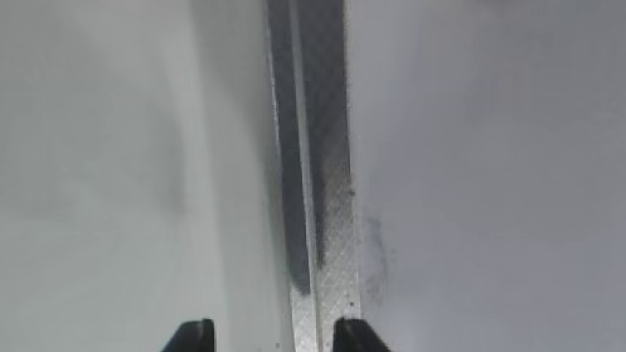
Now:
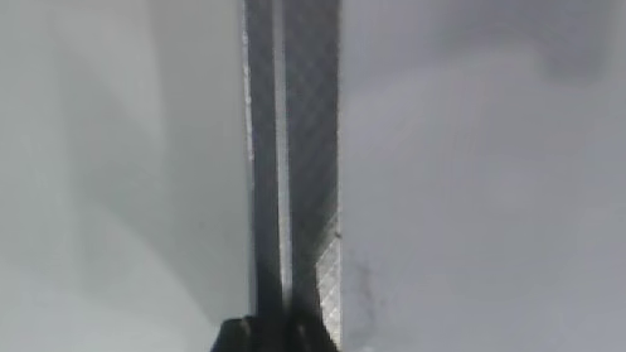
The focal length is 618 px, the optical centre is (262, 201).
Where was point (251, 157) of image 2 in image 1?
[278, 128]
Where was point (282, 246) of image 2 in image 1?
[305, 203]
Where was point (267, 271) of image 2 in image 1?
[293, 225]
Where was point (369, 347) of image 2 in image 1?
[384, 289]
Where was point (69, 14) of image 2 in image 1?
[132, 19]
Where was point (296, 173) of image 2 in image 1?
[315, 140]
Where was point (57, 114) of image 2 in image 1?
[121, 100]
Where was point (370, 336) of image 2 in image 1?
[382, 280]
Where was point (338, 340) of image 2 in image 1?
[355, 284]
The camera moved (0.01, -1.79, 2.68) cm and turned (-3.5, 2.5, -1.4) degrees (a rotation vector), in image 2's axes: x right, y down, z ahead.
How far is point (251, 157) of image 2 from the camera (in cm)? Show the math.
Same point in image 1: (278, 128)
Lens distortion: small
With the camera's turn undone = (278, 128) rotated by (3.5, -2.5, 1.4) degrees = (253, 90)
Shift in y = 90 − 157 = -67 px
Pixels from centre = 90 − 201 = -111 px
Depth = (focal length × move down − pixels from centre × move ahead) / shift = (618 × (-1.79) − (-111) × 2.68) / (-67) = (-1106.22 − (-297.48)) / (-67) = -808.74 / (-67) = 12.1 cm
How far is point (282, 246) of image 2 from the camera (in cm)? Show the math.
Same point in image 1: (305, 203)
Lens distortion: small
With the camera's turn undone = (305, 203) rotated by (3.5, -2.5, 1.4) degrees = (278, 166)
Shift in y = 166 − 246 = -80 px
Pixels from centre = 166 − 201 = -35 px
Depth = (focal length × move down − pixels from centre × move ahead) / shift = (618 × (-1.79) − (-35) × 2.68) / (-80) = (-1106.22 − (-93.8)) / (-80) = -1012.42 / (-80) = 12.7 cm
